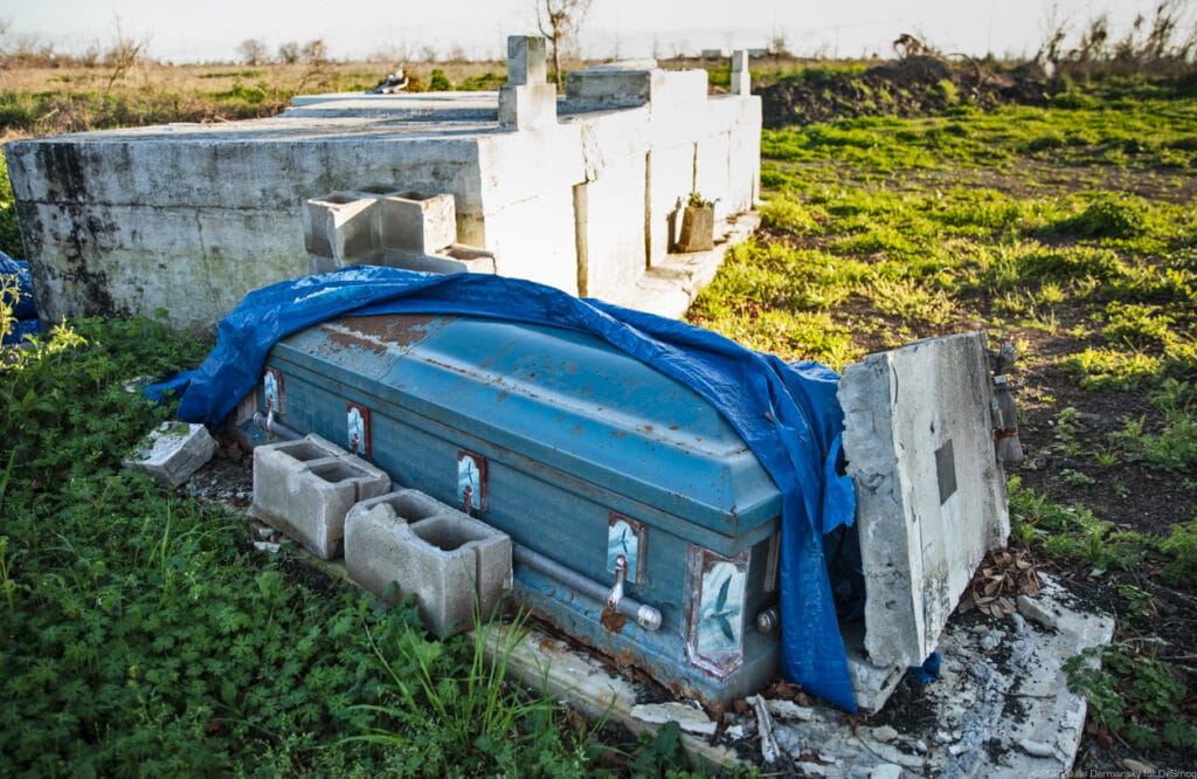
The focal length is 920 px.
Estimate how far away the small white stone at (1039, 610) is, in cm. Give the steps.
Endpoints: (1016, 598), (1056, 627)
True size ≈ 19.2 cm
Apparent size = √((1056 − 1016)² + (627 − 598)²) = 49 px
Depth = focal length × true size / apparent size = 920 × 19.2 / 49 = 360.5 cm
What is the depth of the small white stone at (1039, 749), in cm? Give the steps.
Endpoints: (1017, 744), (1055, 752)
True size ≈ 12.3 cm
Apparent size = √((1055 − 1017)² + (752 − 744)²) = 39 px
Depth = focal length × true size / apparent size = 920 × 12.3 / 39 = 290.2 cm
